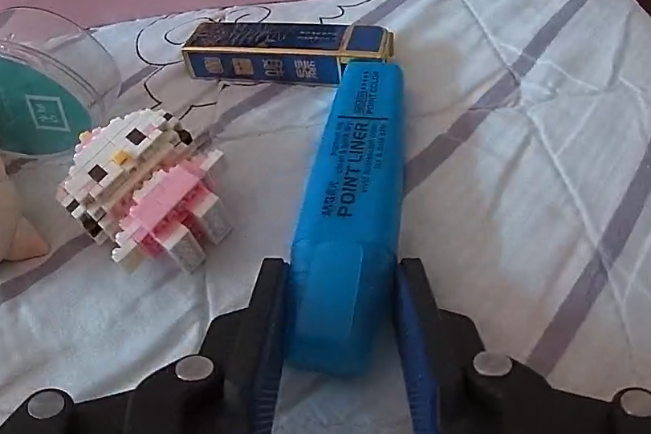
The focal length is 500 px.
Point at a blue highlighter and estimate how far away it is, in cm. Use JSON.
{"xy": [349, 220], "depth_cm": 11.6}
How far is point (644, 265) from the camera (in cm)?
11.3
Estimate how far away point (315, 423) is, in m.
0.097
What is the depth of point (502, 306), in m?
0.112
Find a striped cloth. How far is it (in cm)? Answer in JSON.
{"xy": [572, 209], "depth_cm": 12.9}
